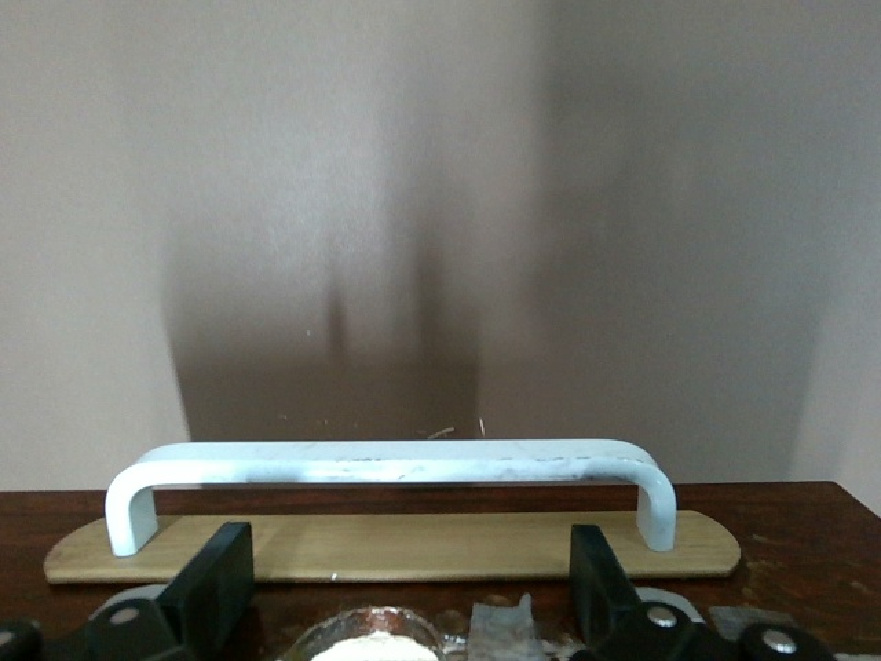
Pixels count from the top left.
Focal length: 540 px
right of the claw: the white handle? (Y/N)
N

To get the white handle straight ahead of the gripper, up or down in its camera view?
up

